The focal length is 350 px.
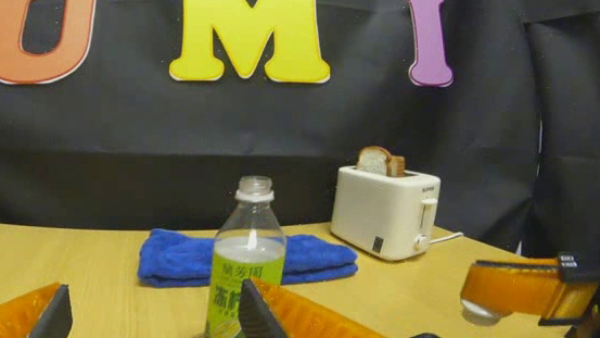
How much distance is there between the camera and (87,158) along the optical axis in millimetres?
550

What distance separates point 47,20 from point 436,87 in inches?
36.35

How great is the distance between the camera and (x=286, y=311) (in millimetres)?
125

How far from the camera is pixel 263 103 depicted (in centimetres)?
67.1

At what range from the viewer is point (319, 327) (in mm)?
111

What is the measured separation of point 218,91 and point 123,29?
9.37 inches

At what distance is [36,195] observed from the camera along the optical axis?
52.0 centimetres

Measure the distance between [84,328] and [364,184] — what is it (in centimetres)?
50.6

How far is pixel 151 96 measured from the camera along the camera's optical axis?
0.59 metres

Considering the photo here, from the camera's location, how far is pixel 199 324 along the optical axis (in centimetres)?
34.1

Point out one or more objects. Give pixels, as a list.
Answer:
- water bottle [242, 274]

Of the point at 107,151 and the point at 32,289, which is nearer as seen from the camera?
the point at 32,289

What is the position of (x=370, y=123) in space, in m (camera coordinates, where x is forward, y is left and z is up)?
(0.776, -0.165, 0.110)

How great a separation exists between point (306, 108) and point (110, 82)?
395mm

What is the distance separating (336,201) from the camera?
2.296 ft

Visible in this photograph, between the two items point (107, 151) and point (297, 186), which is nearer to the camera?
point (107, 151)

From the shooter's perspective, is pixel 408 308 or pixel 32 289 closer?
pixel 32 289

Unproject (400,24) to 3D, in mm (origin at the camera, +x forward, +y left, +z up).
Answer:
(792, -289, 385)
